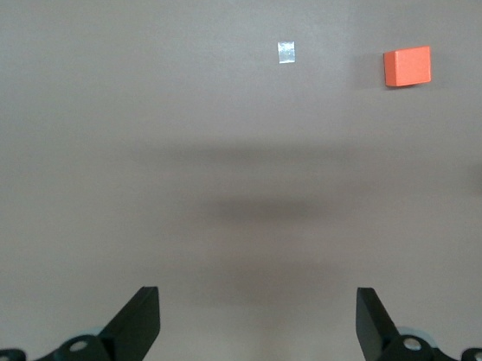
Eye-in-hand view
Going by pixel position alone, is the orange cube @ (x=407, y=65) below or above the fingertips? The orange cube @ (x=407, y=65) appears above the fingertips in the photo.
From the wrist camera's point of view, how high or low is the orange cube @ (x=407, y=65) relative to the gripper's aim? Shift 17.9 cm up to line up.
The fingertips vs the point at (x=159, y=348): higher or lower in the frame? In the frame, the fingertips appear higher than the point at (x=159, y=348).
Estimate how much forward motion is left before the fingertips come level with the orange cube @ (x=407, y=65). 31.4 cm along the approach axis.
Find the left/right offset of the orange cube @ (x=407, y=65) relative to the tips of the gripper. From here, 18.6 cm to the right.
